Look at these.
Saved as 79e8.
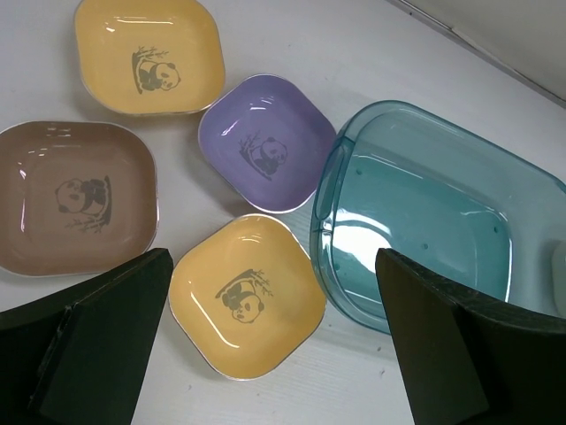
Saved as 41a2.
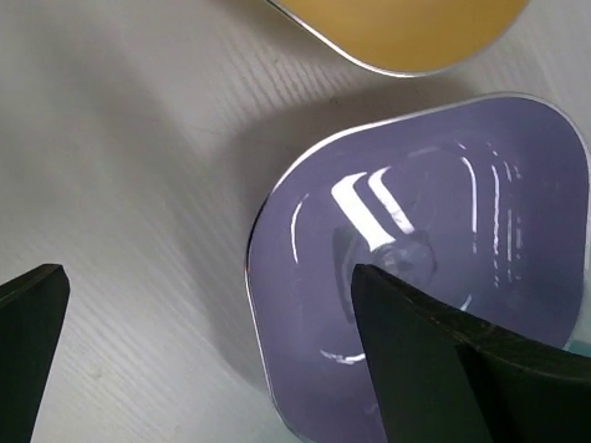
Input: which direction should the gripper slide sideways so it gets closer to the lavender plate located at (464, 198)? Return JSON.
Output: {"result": "right"}
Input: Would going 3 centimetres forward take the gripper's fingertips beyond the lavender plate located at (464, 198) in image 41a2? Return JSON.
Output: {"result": false}
